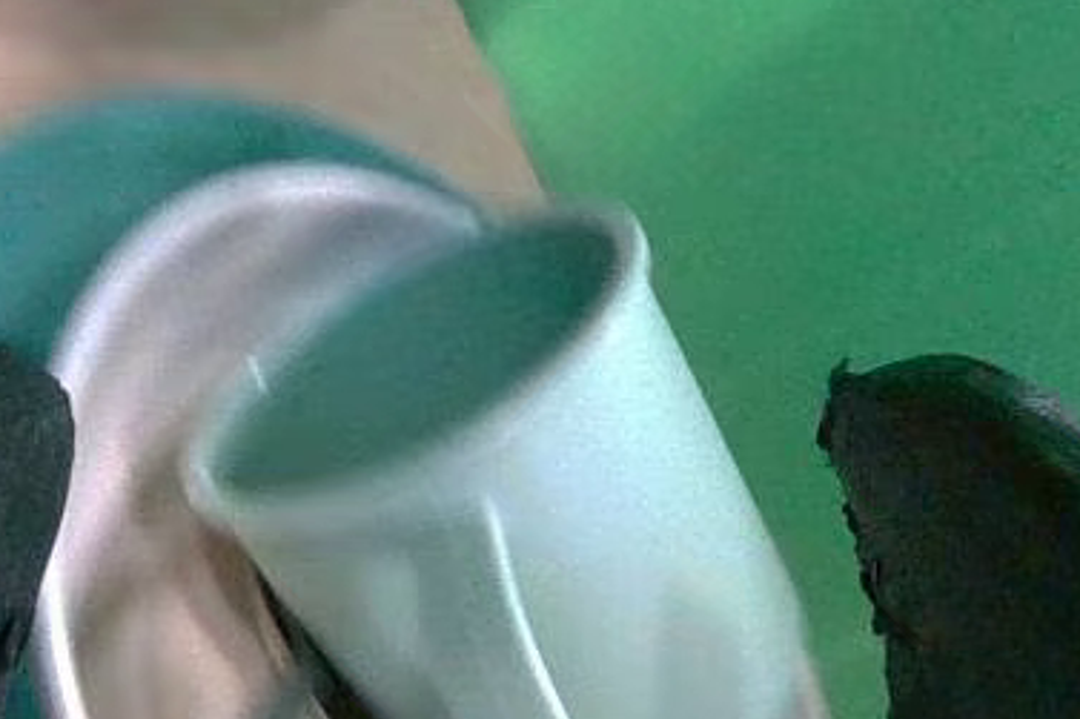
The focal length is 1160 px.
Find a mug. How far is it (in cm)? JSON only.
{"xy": [476, 479], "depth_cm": 14.2}
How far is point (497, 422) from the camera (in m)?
0.144
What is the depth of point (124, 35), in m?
0.280
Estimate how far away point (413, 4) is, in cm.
38.6
